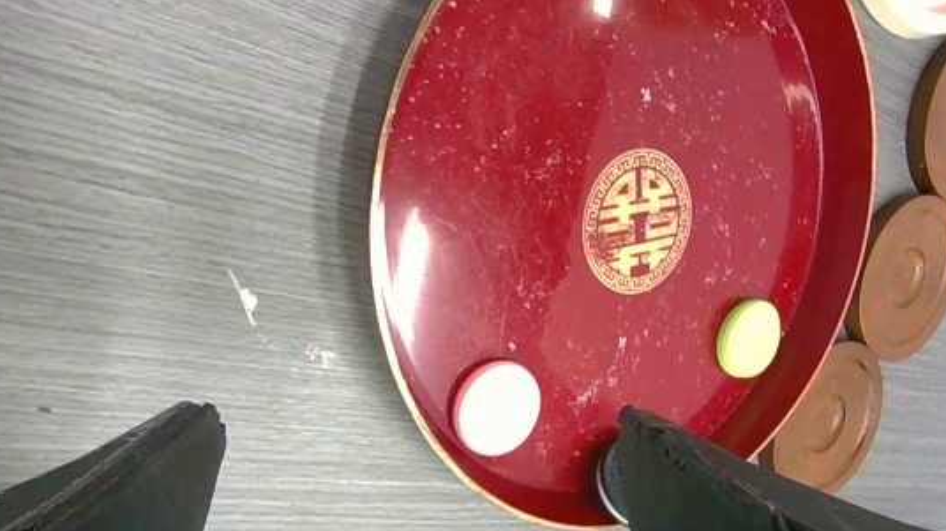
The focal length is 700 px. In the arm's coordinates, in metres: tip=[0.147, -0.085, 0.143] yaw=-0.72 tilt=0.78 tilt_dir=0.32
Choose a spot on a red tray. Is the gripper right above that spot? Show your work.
Red tray: at (627, 150)
Spot straight below the gripper: (261, 316)
Error right in the picture ≈ 0.173 m
Error up in the picture ≈ 0.065 m
Picture right, in the arm's axes = (cos(yaw), sin(yaw)) = (cos(-0.72), sin(-0.72)) = (0.752, -0.659)
Picture up, in the arm's axes = (-sin(yaw), cos(yaw)) = (0.659, 0.752)
Move = error right * picture right + error up * picture up = 0.173 * (0.752, -0.659) + 0.065 * (0.659, 0.752) = (0.173, -0.065) m
Goal = tip + move = (0.147, -0.085) + (0.173, -0.065) = (0.320, -0.150) m
Length of the move = sqrt(0.173^2 + (-0.065)^2) = 0.185 m
Lined up (within 0.02 m)? 0.185 >= 0.02, so no
